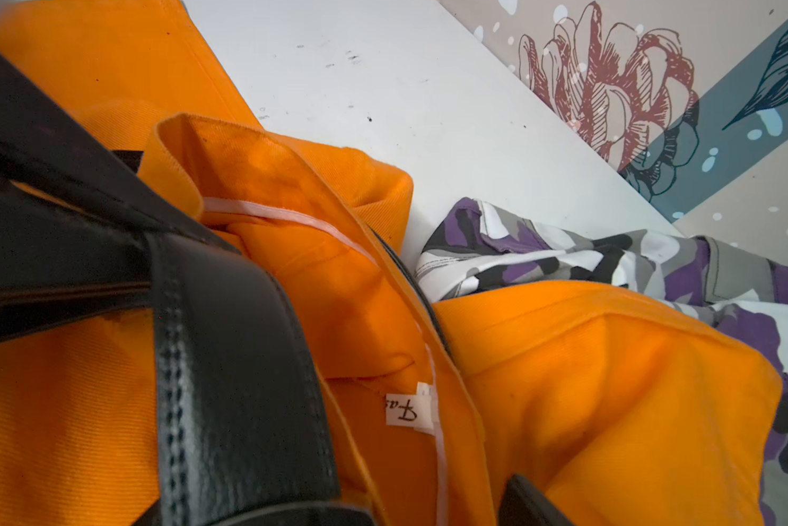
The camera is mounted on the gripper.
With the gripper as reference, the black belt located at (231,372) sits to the left.
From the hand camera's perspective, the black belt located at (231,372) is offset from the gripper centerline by 1.7 inches up.
